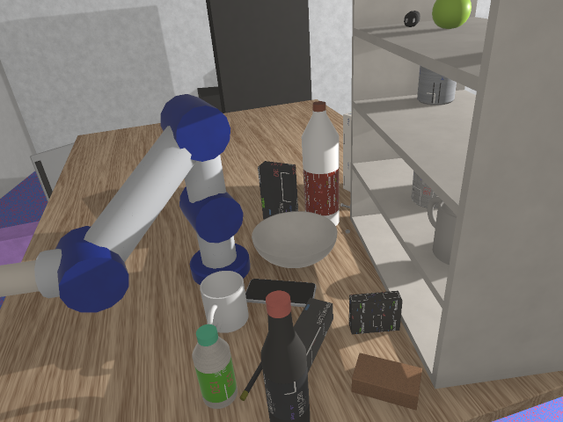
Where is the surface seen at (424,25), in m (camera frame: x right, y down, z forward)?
(0.277, -0.361, 0.806)

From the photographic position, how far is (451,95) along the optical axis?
84.2 centimetres

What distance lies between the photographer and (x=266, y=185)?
3.353 feet

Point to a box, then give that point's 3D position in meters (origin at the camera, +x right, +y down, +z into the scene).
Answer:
[277, 188], at (-0.010, -0.055, 1.011)

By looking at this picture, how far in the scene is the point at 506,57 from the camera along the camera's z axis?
40.0 cm

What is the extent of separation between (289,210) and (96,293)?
1.667ft

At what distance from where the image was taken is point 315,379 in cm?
66.8

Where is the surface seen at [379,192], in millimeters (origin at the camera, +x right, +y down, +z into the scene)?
(202, -37, 855)

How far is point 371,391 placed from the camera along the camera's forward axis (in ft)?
2.050

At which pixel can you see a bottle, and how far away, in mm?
(284, 364), 517 mm

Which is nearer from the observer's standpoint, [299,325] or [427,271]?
[427,271]

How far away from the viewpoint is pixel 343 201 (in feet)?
3.848

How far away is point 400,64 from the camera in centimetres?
89.3

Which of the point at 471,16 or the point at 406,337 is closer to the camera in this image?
the point at 406,337

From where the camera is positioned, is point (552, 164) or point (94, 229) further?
point (94, 229)

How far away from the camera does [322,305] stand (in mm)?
755

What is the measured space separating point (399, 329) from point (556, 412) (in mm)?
1300

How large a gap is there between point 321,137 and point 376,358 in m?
0.493

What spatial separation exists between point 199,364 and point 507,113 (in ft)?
1.644
